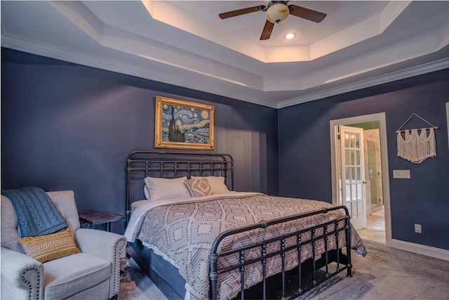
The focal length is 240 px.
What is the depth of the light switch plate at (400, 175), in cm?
349.6
